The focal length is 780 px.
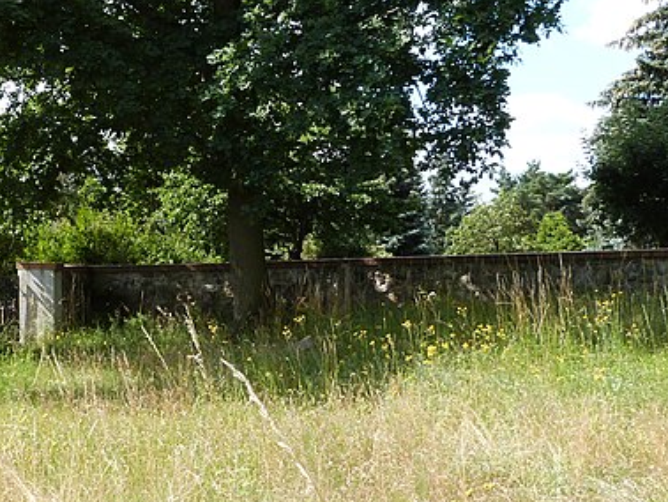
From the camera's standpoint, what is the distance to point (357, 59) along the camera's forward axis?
303 inches

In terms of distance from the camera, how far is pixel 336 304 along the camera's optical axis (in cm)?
1156

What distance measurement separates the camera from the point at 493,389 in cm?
580

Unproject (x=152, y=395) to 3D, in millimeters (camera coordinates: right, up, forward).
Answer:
(-1341, -1070, 5631)

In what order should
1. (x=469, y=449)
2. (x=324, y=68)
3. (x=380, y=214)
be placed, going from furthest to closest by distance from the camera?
(x=380, y=214)
(x=324, y=68)
(x=469, y=449)

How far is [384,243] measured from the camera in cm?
2657

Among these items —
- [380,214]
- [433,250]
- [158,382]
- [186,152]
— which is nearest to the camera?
[158,382]

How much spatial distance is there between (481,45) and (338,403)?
4.35m

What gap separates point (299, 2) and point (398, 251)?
66.5 feet

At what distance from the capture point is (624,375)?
20.3ft

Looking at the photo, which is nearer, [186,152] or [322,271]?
[186,152]

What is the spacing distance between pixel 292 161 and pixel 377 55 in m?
2.15

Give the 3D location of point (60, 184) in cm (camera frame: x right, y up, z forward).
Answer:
(-407, 99, 1108)

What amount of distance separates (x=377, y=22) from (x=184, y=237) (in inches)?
391

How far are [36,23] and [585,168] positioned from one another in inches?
586

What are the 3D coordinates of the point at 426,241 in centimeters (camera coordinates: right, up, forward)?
(325, 37, 2965)

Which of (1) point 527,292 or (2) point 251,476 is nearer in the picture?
(2) point 251,476

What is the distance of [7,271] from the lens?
14734 mm

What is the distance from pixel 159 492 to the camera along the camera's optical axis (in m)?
3.50

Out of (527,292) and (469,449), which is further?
(527,292)

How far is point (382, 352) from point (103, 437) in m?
3.79

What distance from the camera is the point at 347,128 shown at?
8204mm

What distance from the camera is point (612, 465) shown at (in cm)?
414
